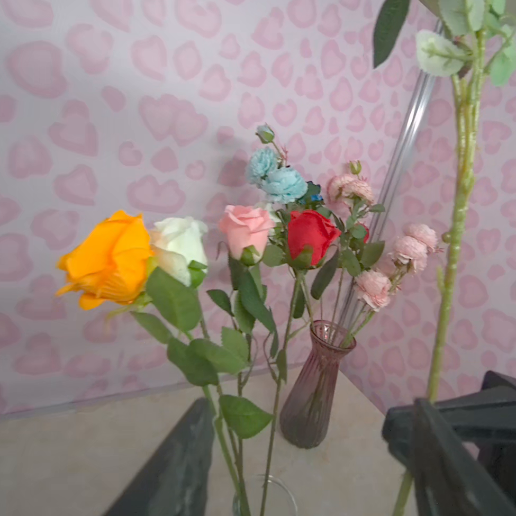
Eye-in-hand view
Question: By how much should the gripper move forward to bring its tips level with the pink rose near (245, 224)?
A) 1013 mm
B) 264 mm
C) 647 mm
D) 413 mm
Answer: B)

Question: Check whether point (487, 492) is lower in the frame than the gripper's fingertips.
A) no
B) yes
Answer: B)

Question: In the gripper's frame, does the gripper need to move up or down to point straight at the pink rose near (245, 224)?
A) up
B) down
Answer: B)

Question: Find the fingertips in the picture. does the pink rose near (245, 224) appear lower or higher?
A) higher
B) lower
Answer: A)

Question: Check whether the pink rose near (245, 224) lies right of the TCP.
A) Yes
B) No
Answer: B)

